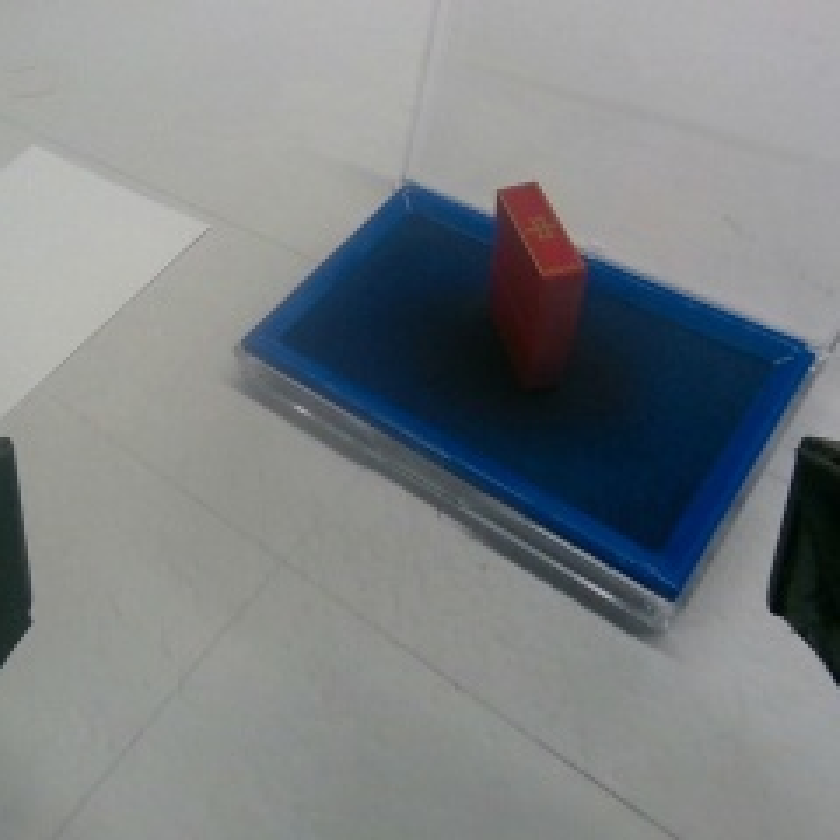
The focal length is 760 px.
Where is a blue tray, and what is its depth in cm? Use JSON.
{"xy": [603, 463], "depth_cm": 18.7}
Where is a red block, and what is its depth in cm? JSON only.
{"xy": [537, 257], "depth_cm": 17.0}
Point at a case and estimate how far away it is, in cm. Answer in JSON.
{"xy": [733, 131], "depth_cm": 21.3}
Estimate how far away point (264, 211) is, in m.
0.28
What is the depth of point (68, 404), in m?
0.24
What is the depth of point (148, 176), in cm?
30.2
